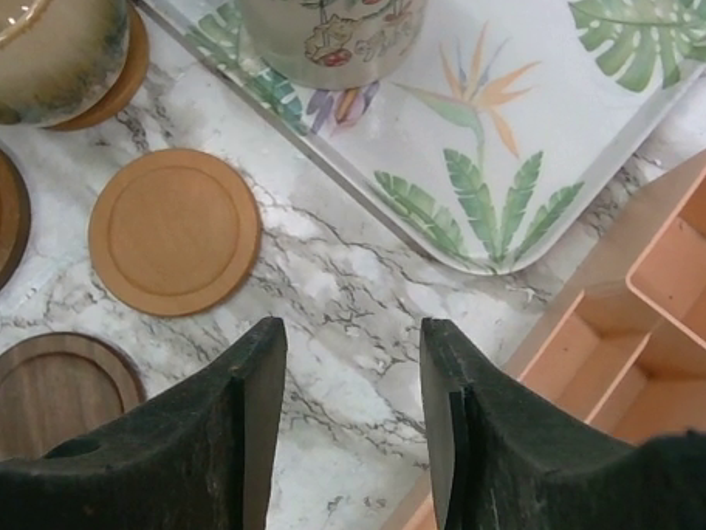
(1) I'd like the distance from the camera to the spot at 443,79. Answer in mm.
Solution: 336 millimeters
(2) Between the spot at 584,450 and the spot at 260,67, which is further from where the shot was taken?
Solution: The spot at 260,67
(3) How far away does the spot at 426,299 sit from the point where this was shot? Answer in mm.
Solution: 325 millimeters
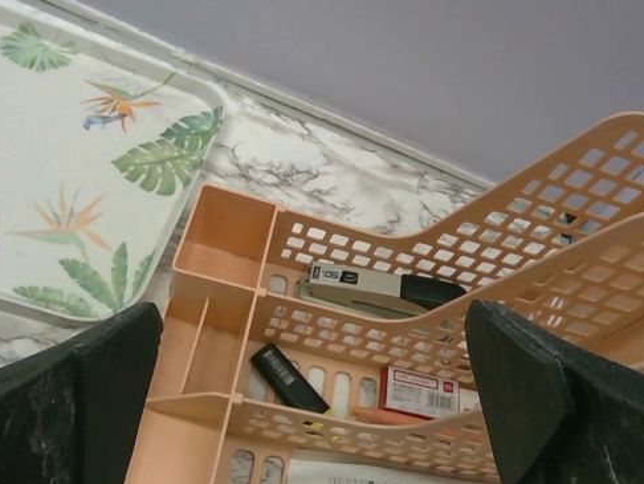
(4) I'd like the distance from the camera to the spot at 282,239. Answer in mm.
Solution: 460 millimeters
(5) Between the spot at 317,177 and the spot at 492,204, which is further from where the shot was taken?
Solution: The spot at 317,177
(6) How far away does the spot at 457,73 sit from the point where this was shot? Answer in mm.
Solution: 573 millimeters
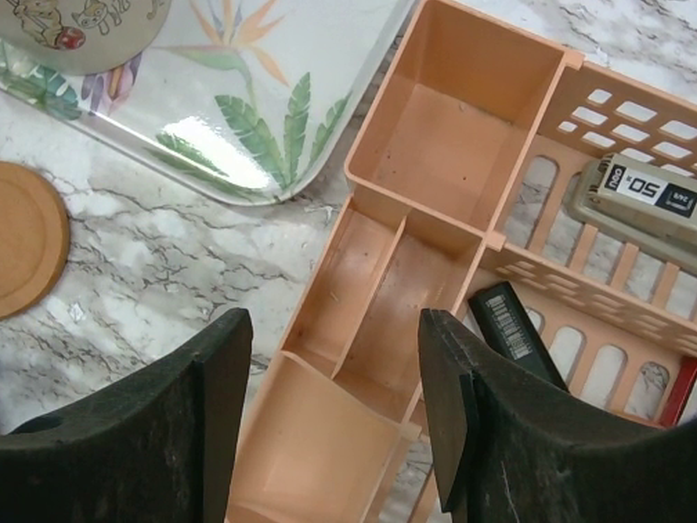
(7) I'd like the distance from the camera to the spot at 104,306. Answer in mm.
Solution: 306 millimeters
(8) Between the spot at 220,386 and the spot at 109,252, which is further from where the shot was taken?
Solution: The spot at 109,252
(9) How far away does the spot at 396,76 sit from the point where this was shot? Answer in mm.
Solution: 229 millimeters
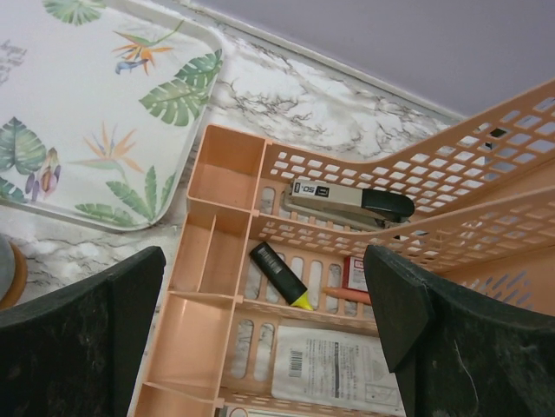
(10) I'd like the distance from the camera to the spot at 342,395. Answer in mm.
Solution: 328 millimeters
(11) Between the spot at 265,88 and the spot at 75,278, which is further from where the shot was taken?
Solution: The spot at 265,88
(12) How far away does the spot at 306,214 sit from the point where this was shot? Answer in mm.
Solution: 424 millimeters
